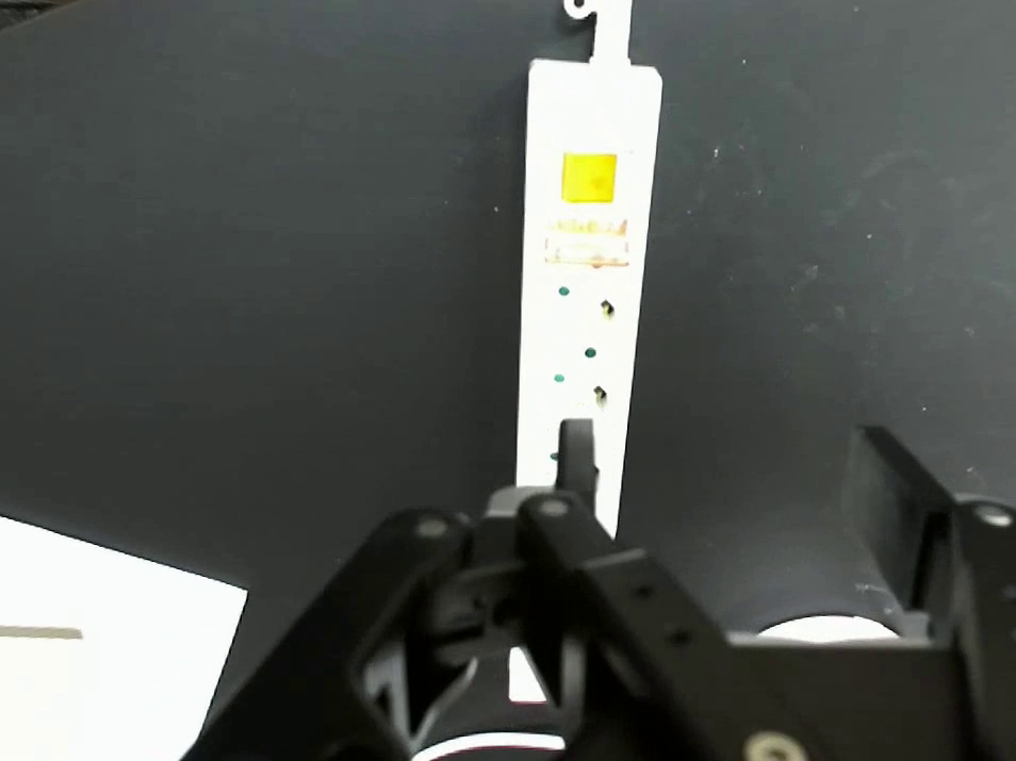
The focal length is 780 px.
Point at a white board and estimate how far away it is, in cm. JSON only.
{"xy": [58, 645], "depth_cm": 44.2}
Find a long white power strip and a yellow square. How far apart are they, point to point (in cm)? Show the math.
Long white power strip: at (595, 112), depth ≈ 31.7 cm
Yellow square: at (588, 178), depth ≈ 32.2 cm
Gap in the image plane ≈ 2.5 cm
Depth gap = 32.2 - 31.7 = 0.5 cm
Distance = √(gap in the image plane² + depth gap²) = √(2.5² + 0.5²) = 2.5 cm
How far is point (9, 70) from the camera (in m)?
0.312
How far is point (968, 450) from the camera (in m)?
0.411
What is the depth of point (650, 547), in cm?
43.1
